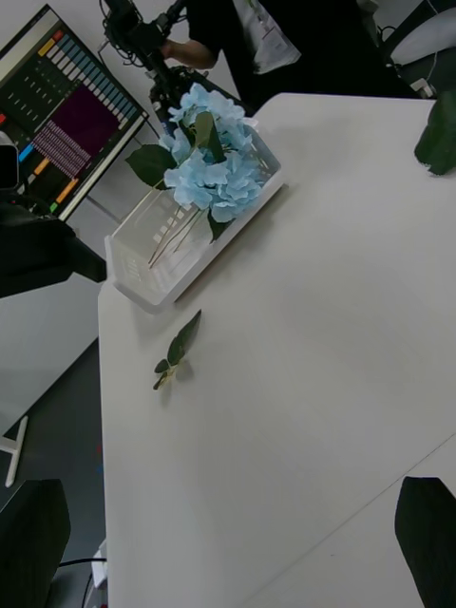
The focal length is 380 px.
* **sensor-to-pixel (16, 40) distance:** 1.61m.
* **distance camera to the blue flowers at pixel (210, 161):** 0.58m.
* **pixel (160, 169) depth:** 0.68m.
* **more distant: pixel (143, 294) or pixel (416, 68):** Pixel (416, 68).
